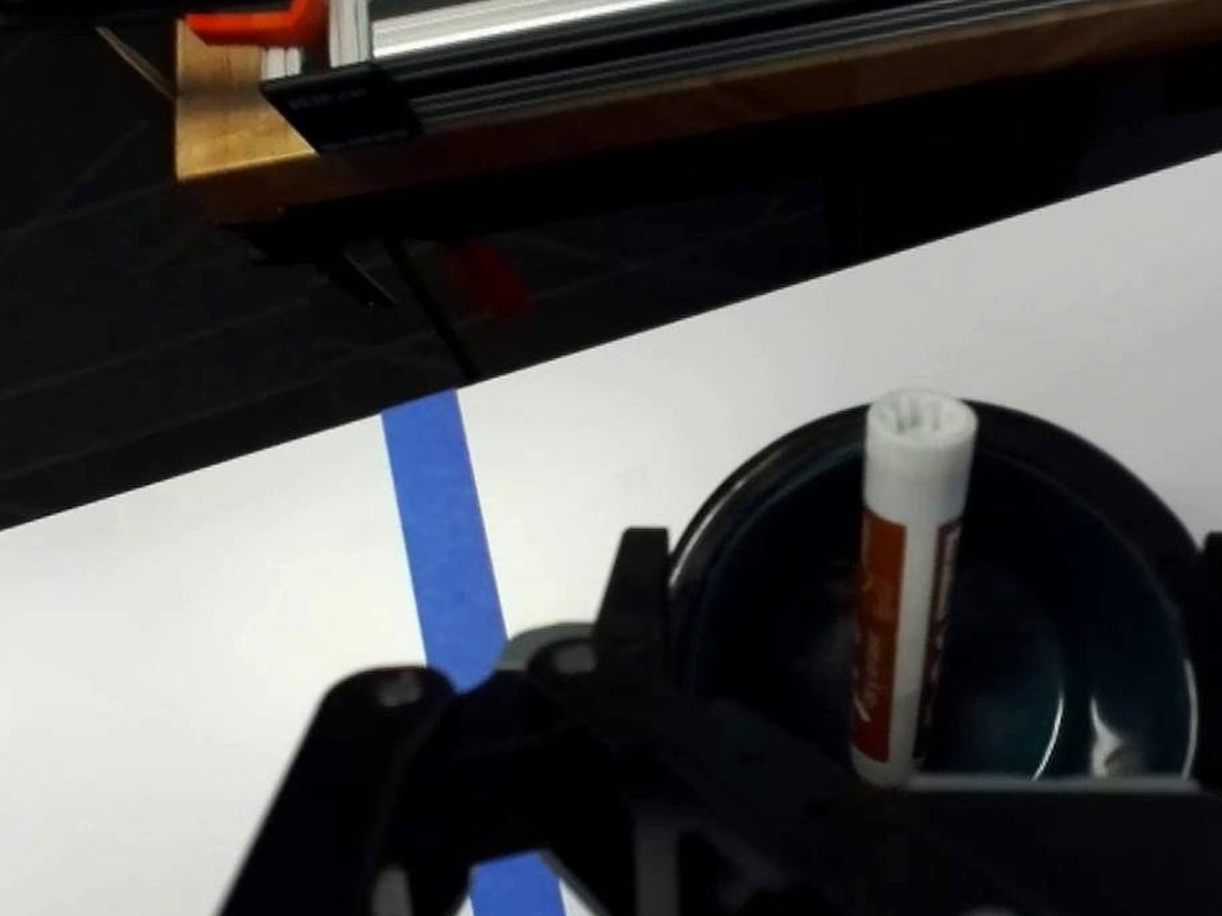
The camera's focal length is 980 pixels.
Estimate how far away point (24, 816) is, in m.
0.28
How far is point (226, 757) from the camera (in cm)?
27.5
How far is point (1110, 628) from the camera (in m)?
0.19
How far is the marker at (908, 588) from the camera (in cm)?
18.1
